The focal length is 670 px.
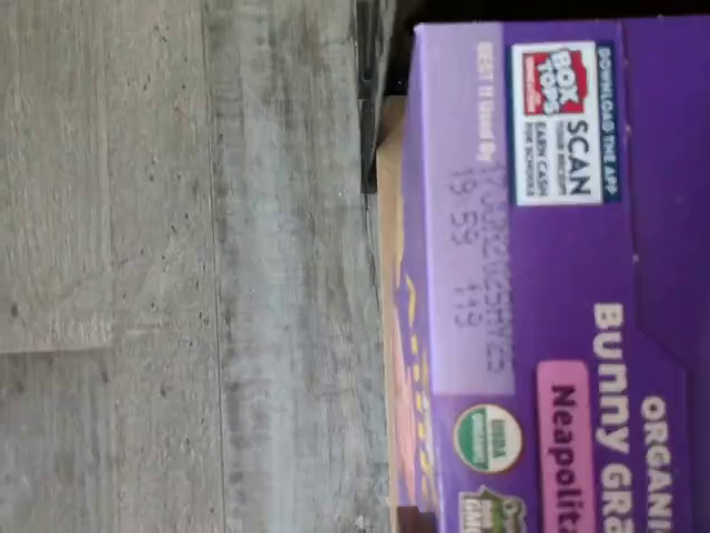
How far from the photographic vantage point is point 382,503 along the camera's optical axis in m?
0.372

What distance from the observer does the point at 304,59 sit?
0.385 m

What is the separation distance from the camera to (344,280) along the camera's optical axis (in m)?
0.379

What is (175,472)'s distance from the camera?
36.8 cm

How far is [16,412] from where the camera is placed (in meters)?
0.366

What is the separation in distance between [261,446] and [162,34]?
23.8 cm

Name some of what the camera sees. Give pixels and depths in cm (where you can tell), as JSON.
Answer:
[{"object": "purple box", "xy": [521, 279]}, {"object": "grey floor", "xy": [179, 268], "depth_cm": 37.5}]

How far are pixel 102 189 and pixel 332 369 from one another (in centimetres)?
16.3

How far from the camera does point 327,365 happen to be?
37.5 centimetres

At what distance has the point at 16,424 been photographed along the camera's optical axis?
366 mm

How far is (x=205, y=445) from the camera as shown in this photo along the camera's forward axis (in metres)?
0.370

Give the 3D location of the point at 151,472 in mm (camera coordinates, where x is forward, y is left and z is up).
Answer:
(367, 116, -106)

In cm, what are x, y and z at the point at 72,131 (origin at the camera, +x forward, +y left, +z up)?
(37.6, 16.3, 8.2)

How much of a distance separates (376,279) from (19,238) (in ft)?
0.652

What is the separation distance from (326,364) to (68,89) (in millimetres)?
212
